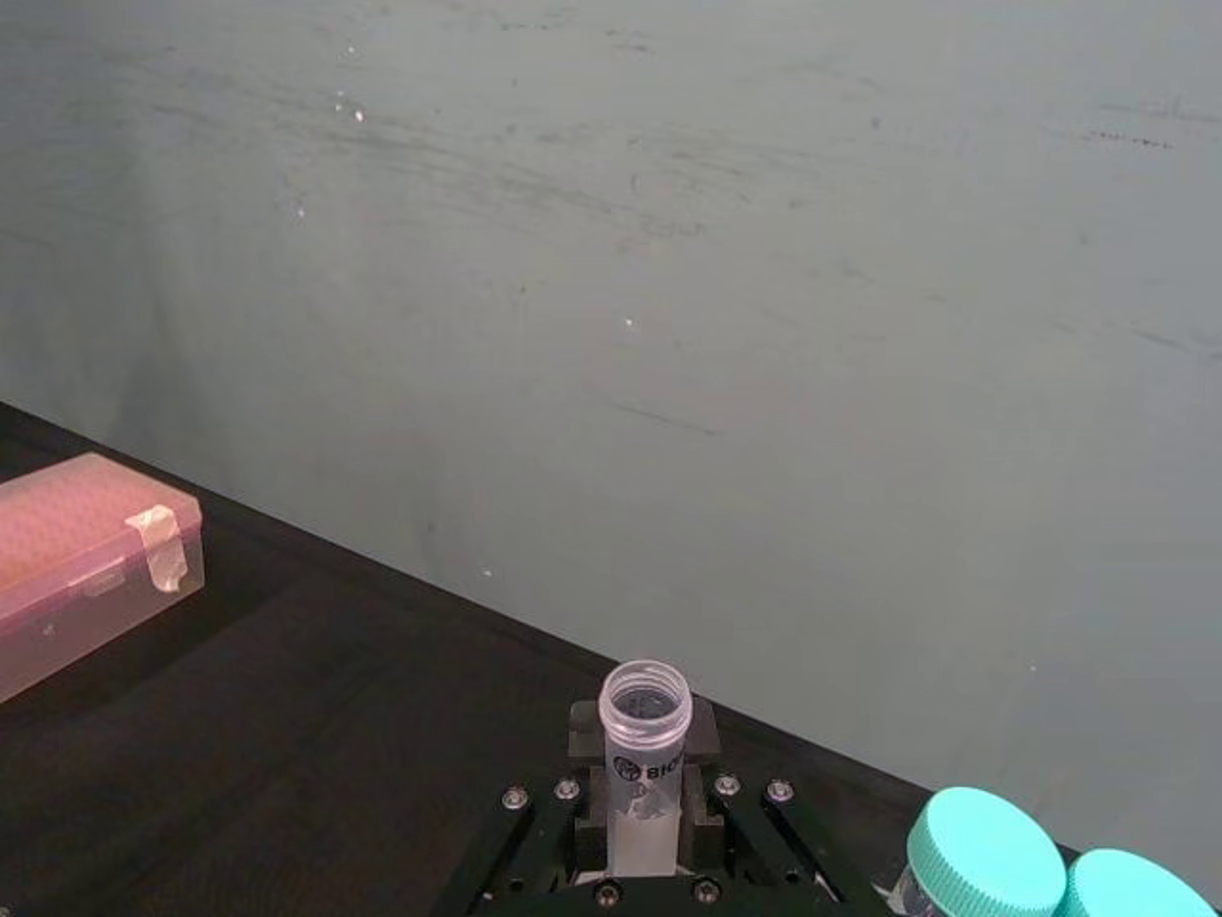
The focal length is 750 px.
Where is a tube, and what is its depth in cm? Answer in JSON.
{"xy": [644, 736], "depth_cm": 14.2}
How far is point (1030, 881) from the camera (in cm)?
17.3
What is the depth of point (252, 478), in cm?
100.1
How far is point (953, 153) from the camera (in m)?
0.542
